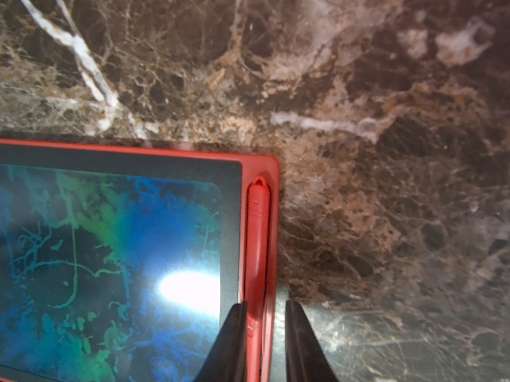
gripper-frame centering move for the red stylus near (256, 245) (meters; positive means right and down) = (-0.003, -0.024)
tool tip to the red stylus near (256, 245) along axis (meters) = 0.012
